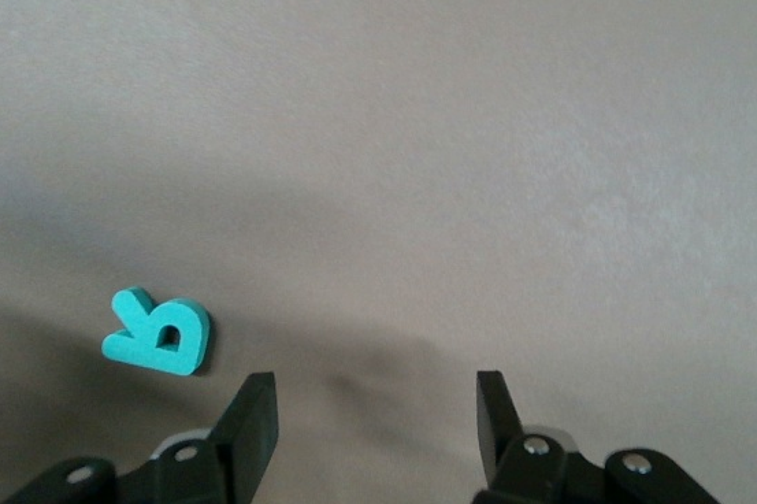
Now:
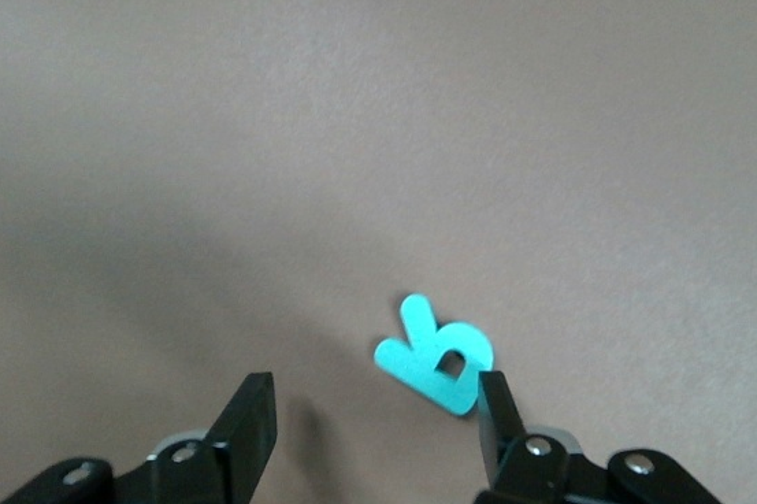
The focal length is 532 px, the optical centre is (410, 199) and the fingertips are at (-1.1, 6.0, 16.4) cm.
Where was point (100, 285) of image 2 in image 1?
out of view
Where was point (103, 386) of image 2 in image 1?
out of view
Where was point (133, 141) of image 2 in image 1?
out of view
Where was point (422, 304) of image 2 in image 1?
[129, 296]
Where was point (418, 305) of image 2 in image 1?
[125, 298]
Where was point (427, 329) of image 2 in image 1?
[139, 315]
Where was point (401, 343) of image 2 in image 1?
[122, 333]
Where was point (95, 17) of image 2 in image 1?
out of view
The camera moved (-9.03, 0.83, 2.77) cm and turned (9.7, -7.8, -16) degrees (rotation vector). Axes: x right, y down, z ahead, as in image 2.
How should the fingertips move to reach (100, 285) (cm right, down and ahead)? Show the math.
In image 1: out of view, so can't triangulate
Estimated depth ≈ 18.8 cm
Right of the camera ≈ -11.1 cm
Down from the camera ≈ 3.1 cm
From the fingertips = (right, down, depth) − fingertips = (-11.1, 3.1, 18.8) − (-1.1, 6.0, 16.4) = (-10.0, -2.9, 2.4) cm
Between the fingers? no
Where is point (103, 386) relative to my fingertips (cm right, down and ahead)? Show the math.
In image 1: out of view, so can't triangulate
Estimated depth ≈ 18.2 cm
Right of the camera ≈ -10.7 cm
Down from the camera ≈ 6.5 cm
From the fingertips = (right, down, depth) − fingertips = (-10.7, 6.5, 18.2) − (-1.1, 6.0, 16.4) = (-9.6, 0.5, 1.8) cm
Between the fingers? no
